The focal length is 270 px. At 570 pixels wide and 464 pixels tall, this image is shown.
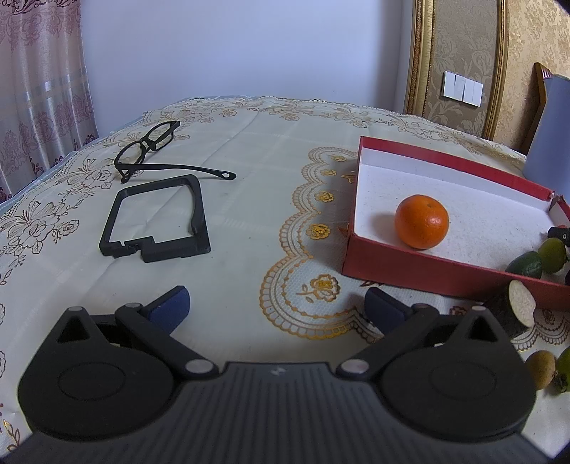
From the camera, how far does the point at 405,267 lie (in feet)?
0.472

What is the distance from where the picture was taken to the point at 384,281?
15.6 cm

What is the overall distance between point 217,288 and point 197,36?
89.2cm

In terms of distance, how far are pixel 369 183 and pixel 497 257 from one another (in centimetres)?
14.9

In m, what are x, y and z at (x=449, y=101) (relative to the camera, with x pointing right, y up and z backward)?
(0.570, 0.412, -0.678)

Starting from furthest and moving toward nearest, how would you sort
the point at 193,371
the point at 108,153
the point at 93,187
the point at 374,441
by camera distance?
the point at 108,153
the point at 93,187
the point at 193,371
the point at 374,441

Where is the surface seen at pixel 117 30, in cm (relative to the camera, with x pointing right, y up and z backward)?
(-60.1, 72.8, -65.1)

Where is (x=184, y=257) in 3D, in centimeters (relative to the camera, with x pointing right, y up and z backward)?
(-6.6, -2.3, -17.8)

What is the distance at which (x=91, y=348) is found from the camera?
5.7cm

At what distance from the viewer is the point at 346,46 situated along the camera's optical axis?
2.288ft

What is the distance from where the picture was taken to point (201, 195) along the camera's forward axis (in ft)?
0.766

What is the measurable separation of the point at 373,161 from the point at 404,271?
0.583 ft

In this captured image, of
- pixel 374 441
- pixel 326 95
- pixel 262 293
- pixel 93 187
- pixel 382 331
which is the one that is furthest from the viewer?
pixel 326 95

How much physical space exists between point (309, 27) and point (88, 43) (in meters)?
0.860

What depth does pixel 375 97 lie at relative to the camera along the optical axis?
2.600ft

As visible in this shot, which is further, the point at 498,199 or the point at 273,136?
the point at 273,136

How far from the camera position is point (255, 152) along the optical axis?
1.062 ft

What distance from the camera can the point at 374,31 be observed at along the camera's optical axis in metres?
0.654

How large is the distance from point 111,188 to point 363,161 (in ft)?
0.961

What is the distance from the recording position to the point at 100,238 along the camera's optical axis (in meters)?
0.180

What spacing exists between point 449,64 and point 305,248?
85.9 cm

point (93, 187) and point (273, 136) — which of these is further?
point (273, 136)

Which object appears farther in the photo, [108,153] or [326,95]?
[326,95]
